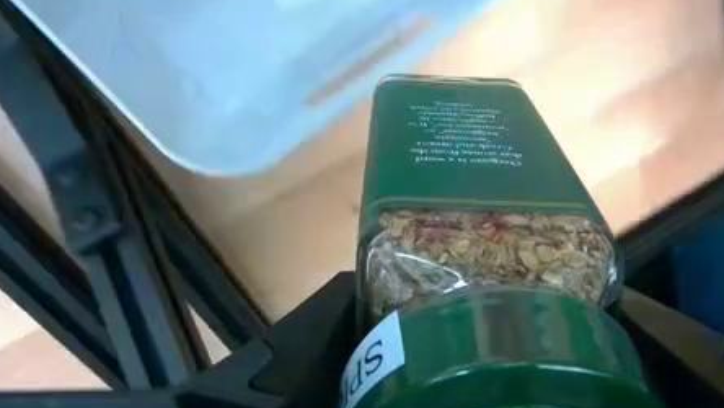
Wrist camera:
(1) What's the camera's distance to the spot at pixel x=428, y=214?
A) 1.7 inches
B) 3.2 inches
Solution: B)
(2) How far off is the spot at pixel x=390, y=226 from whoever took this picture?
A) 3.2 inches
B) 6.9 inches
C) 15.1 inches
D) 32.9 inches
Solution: A)
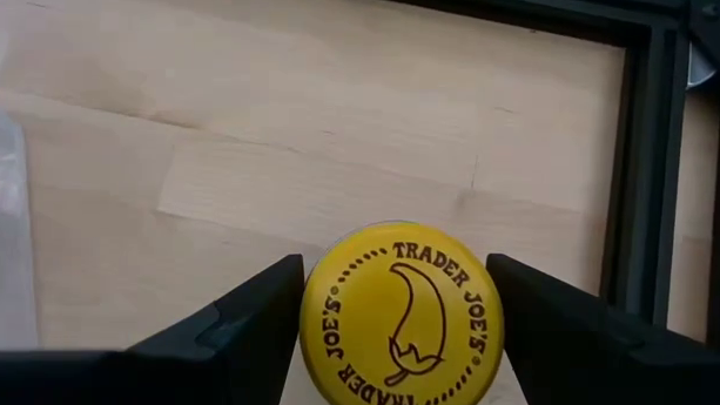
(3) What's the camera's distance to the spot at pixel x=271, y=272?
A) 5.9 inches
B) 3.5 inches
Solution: B)
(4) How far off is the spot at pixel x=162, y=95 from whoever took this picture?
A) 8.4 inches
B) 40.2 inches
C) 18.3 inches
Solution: A)
